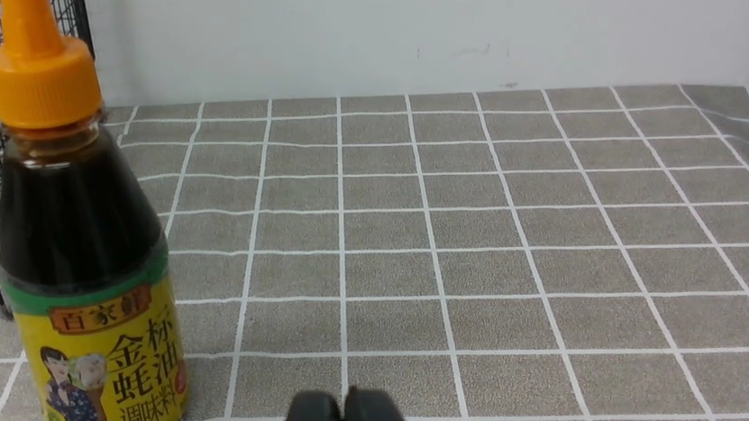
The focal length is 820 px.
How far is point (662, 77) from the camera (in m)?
0.595
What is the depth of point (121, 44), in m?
0.581
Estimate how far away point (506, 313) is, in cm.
39.1
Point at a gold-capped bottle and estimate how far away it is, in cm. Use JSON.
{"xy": [83, 258], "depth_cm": 26.8}
